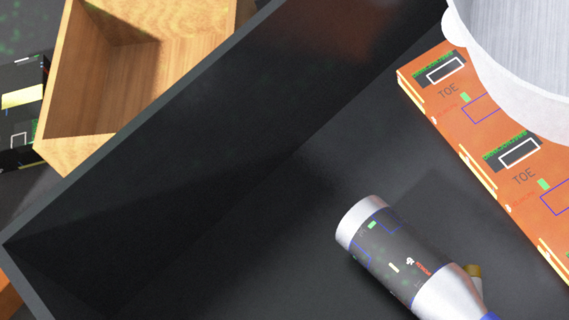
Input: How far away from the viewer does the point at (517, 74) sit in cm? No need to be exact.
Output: About 54 cm.
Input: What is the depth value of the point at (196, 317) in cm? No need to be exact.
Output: The camera is 64 cm from the point at (196, 317).
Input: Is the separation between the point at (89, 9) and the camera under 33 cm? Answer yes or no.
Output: no
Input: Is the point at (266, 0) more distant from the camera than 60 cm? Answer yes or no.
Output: yes
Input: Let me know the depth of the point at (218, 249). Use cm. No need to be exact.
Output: About 66 cm from the camera.
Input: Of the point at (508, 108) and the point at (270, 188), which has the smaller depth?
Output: That's the point at (508, 108).
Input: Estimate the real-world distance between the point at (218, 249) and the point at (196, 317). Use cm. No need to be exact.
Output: About 6 cm, straight-line.
